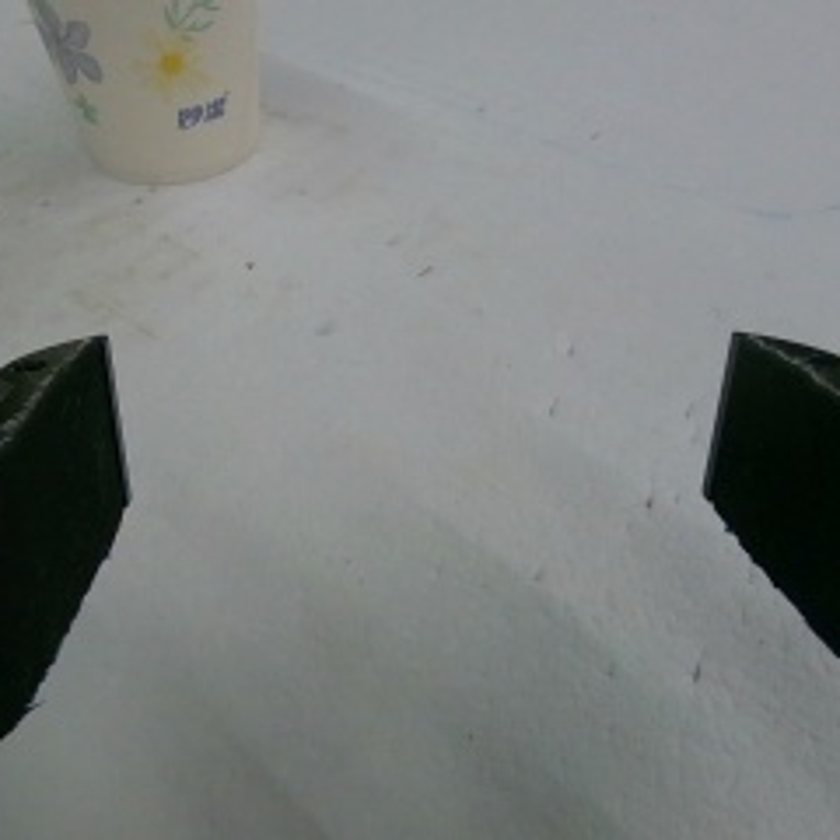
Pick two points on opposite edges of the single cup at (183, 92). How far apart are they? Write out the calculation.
Real size ≈ 5.0 cm
Endpoints: (68, 92), (257, 92)
Size in the image = 257 - 68 = 189 px
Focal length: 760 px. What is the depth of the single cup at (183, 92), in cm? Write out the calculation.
Distance from the camera = focal length * real size / size in the image = 760 * 5.0 / 189 = 20.1 cm
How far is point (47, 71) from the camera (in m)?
0.272
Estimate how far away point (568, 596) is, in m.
0.127
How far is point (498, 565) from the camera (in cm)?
13.2
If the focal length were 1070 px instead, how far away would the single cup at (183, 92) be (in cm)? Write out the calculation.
Distance from the camera = focal length * real size / size in the image = 1070 * 5.0 / 189 = 28.3 cm
